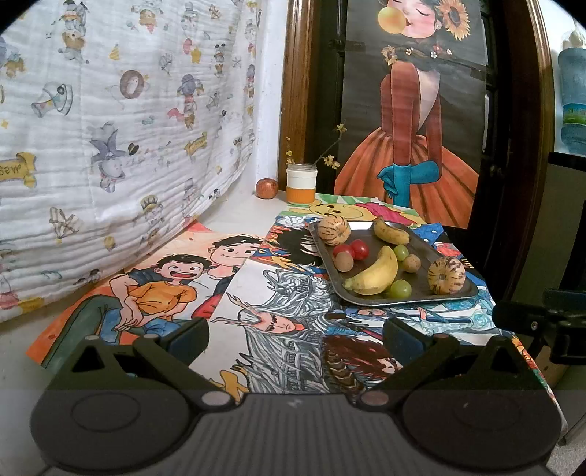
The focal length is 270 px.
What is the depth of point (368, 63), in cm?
81.2
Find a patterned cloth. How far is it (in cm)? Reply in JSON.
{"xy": [110, 128], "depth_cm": 21.0}
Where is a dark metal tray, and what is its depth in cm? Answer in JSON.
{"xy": [454, 298], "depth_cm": 29.1}
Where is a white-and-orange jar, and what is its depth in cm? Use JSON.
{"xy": [300, 183], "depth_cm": 70.7}
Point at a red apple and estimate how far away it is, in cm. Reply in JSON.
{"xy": [266, 188], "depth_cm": 75.5}
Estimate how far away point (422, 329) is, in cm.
25.9
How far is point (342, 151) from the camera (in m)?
0.965
